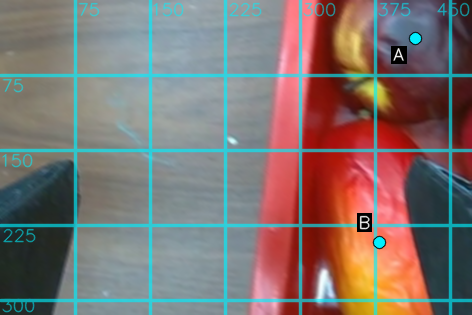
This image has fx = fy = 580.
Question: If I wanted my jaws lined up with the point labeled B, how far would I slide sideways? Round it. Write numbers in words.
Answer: two inches right

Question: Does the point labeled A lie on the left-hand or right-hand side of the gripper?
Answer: right

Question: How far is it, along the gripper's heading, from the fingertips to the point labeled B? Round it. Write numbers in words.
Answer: one inch

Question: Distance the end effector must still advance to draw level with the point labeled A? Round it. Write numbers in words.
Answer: three inches

